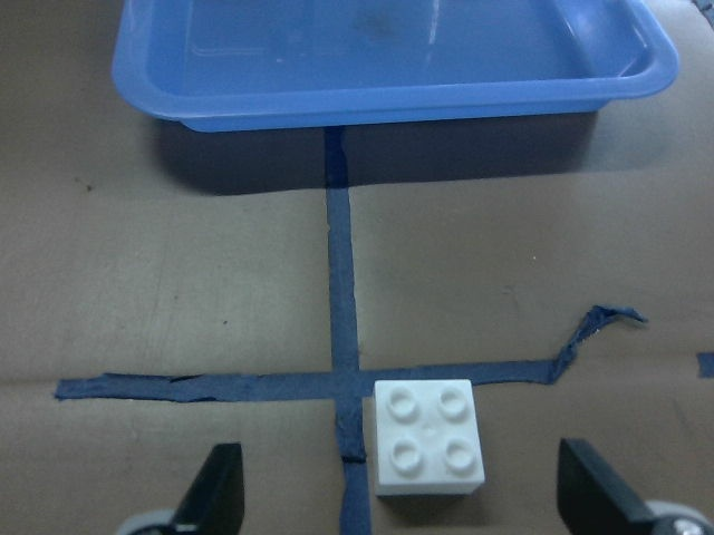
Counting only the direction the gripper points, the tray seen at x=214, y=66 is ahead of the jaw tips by 13 cm.
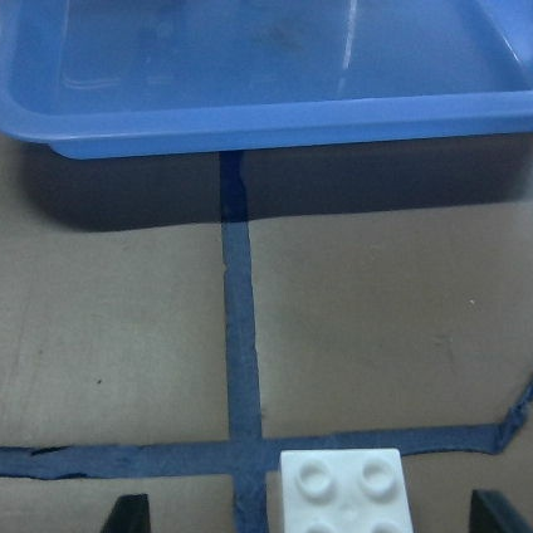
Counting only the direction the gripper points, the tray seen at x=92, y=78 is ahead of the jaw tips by 13 cm.
